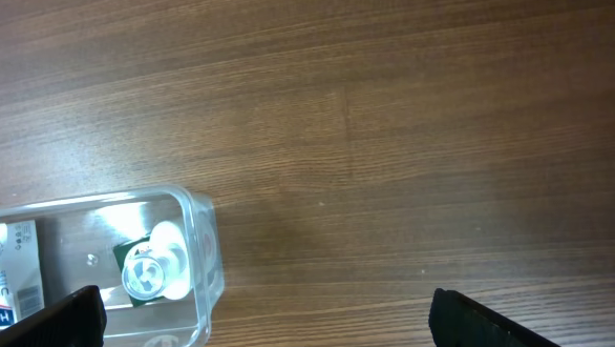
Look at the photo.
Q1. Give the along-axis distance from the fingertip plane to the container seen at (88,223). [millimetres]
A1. 247 mm

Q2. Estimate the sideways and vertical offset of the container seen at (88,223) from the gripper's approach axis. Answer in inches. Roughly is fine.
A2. 8 in to the left, 5 in down

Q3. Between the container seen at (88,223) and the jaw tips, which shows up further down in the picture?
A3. the jaw tips

